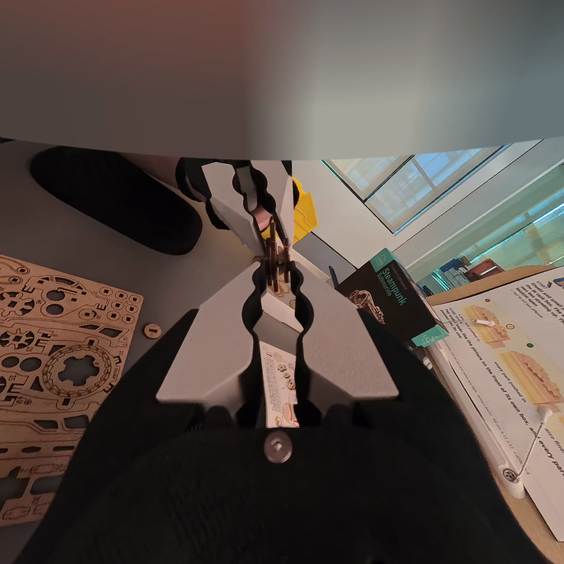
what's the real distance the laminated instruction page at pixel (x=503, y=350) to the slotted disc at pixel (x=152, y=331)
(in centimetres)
45.5 centimetres
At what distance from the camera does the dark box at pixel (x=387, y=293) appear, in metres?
0.406 metres
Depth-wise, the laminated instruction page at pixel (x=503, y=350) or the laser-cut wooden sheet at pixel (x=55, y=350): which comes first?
the laser-cut wooden sheet
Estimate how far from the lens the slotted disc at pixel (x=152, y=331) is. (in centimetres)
23.4 centimetres
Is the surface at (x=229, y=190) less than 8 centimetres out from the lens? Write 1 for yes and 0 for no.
0
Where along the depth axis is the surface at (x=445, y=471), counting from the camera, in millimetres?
50 millimetres
